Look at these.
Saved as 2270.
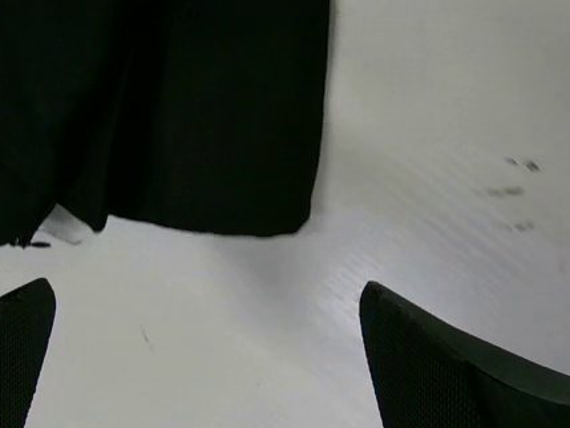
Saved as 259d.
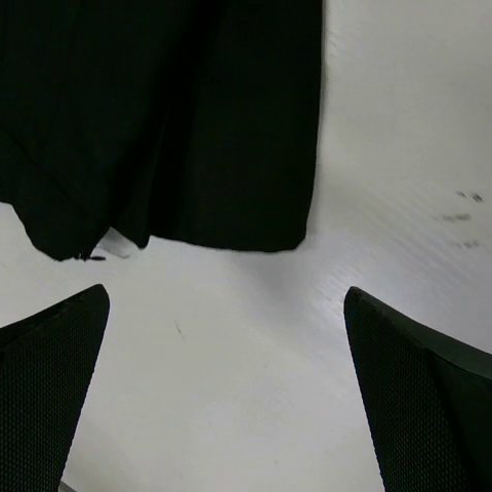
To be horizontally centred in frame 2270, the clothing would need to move right.
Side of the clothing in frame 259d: left.
